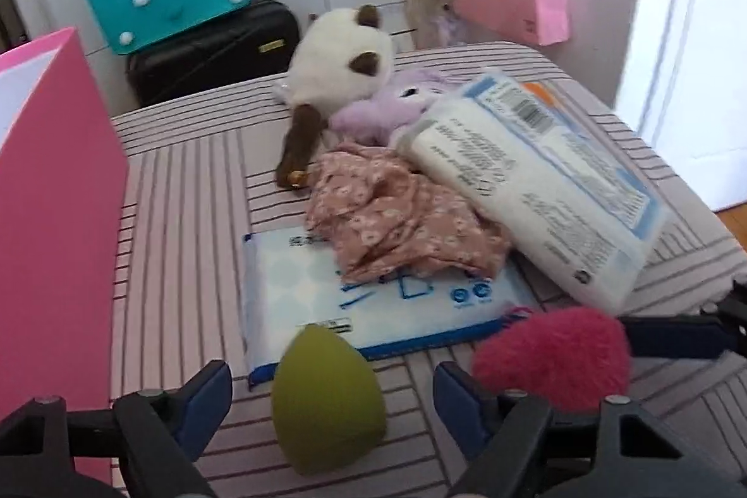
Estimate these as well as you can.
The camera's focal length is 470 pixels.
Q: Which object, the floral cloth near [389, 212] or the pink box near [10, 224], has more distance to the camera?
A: floral cloth
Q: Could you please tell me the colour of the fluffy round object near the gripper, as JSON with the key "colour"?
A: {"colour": "pink"}
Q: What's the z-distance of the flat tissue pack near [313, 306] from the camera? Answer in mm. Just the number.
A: 201
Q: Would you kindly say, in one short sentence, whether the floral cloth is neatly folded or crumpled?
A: The floral cloth is crumpled.
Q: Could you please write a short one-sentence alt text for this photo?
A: A robot gripper reaches over a striped surface holding plush toys, soft packs and other small items.
